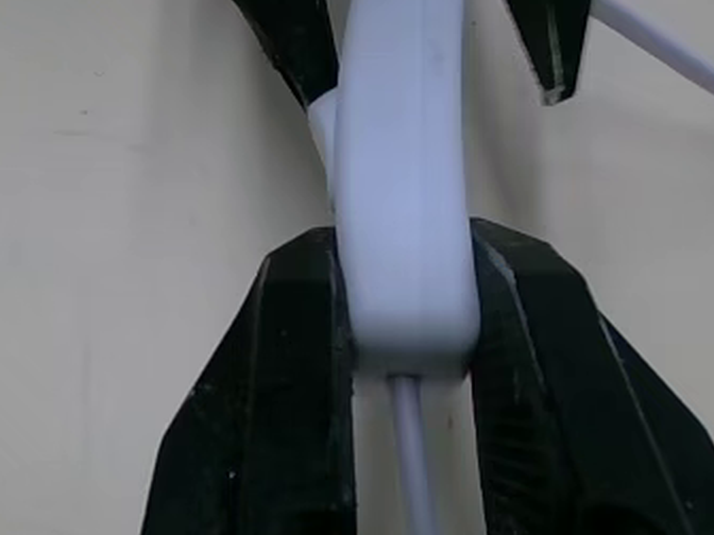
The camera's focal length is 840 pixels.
Q1. Report the depth value at point x=508, y=347. Report lengths in mm. A rough figure will do.
A1. 75 millimetres.

Q2. How far off is the switch located at x=404, y=164 from whoever took this picture in mm? A rough figure will do.
A2. I'd estimate 87 millimetres.

Q3. Depth comparison between point x=239, y=499 and point x=453, y=39: which is farther?
A3. I'd go with point x=453, y=39.

Q4. Is point x=547, y=412 more remote from the camera than point x=73, y=351? (Y/N)
A4. N

Q5. Between point x=547, y=412 and point x=508, y=347, how far is it in mm? A rough figure will do.
A5. Around 9 millimetres, point to point.

Q6. Give me the direct distance from point x=73, y=351 to the switch located at x=404, y=164. Report lengths in mm. A rough figure will do.
A6. roughly 96 millimetres

